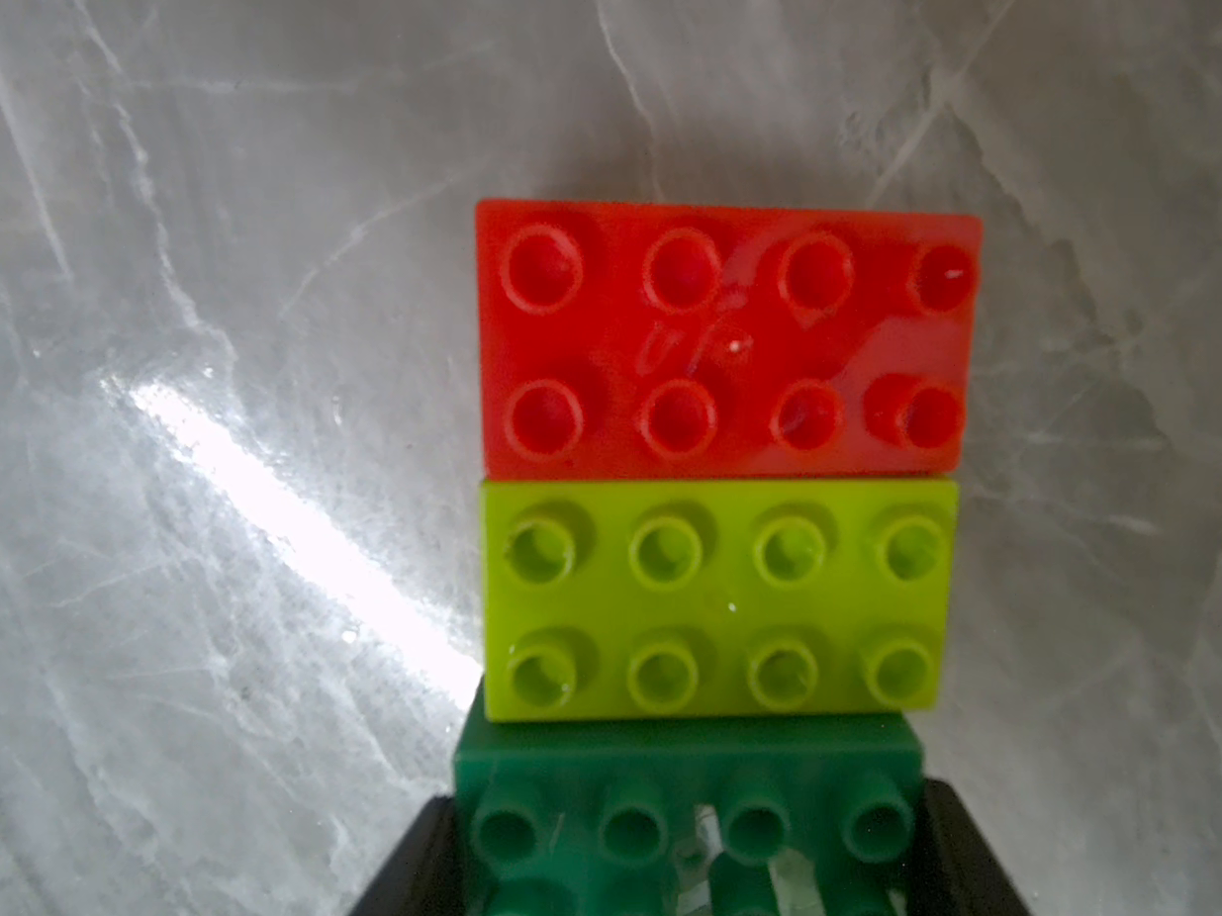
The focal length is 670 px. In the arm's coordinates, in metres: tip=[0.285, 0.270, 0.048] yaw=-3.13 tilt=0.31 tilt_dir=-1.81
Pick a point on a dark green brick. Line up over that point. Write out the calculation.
Dark green brick: at (686, 762)
Going straight down, the gripper lands at: (642, 836)
Gap right in the image: about 0.005 m
Gap up in the image: about 0.014 m
Image right, in the arm's axes = (cos(yaw), sin(yaw)) = (cos(-3.13), sin(-3.13)) = (-1.000, -0.012)
Image up, in the arm's axes = (-sin(yaw), cos(yaw)) = (0.012, -1.000)
Move = gap right * image right + gap up * image up = 0.005 * (-1.000, -0.012) + 0.014 * (0.012, -1.000) = (-0.005, -0.014) m
New position = tip + move = (0.285, 0.270) + (-0.005, -0.014) = (0.280, 0.256) m
Length of the move = sqrt((-0.005)^2 + (-0.014)^2) = 0.015 m
Already lined up (within 0.02 m)? 0.015 < 0.02, so yes
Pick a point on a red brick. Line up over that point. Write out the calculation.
Red brick: at (728, 336)
Going straight down, the gripper lands at: (642, 836)
Gap right in the image: about 0.011 m
Gap up in the image: about 0.065 m
Image right, in the arm's axes = (cos(yaw), sin(yaw)) = (cos(-3.13), sin(-3.13)) = (-1.000, -0.012)
Image up, in the arm's axes = (-sin(yaw), cos(yaw)) = (0.012, -1.000)
Move = gap right * image right + gap up * image up = 0.011 * (-1.000, -0.012) + 0.065 * (0.012, -1.000) = (-0.010, -0.065) m
New position = tip + move = (0.285, 0.270) + (-0.010, -0.065) = (0.275, 0.205) m
Length of the move = sqrt((-0.010)^2 + (-0.065)^2) = 0.066 m
Already lined up (within 0.02 m)? 0.066 >= 0.02, so no
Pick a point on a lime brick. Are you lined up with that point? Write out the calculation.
Lime brick: at (717, 601)
Going straight down, the gripper lands at: (642, 836)
Gap right in the image: about 0.009 m
Gap up in the image: about 0.033 m
Image right, in the arm's axes = (cos(yaw), sin(yaw)) = (cos(-3.13), sin(-3.13)) = (-1.000, -0.012)
Image up, in the arm's axes = (-sin(yaw), cos(yaw)) = (0.012, -1.000)
Move = gap right * image right + gap up * image up = 0.009 * (-1.000, -0.012) + 0.033 * (0.012, -1.000) = (-0.009, -0.033) m
New position = tip + move = (0.285, 0.270) + (-0.009, -0.033) = (0.276, 0.237) m
Length of the move = sqrt((-0.009)^2 + (-0.033)^2) = 0.034 m
Lined up (within 0.02 m)? 0.034 >= 0.02, so no
